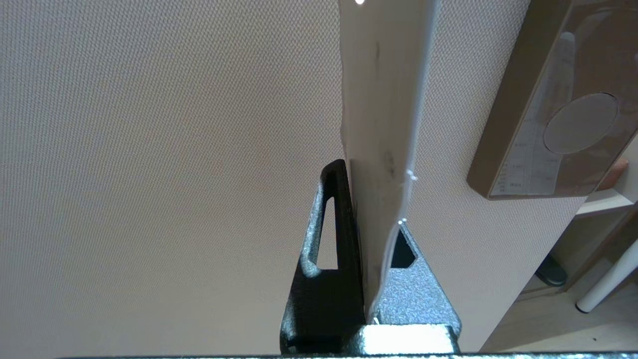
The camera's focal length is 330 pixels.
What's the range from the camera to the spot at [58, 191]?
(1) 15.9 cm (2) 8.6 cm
1
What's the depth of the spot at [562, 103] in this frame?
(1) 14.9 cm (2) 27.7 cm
1
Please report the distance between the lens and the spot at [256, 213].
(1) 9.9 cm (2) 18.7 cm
2
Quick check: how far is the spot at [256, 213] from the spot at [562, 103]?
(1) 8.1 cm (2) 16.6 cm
2
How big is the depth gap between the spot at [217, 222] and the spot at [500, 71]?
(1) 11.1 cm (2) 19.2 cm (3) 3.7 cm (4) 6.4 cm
3
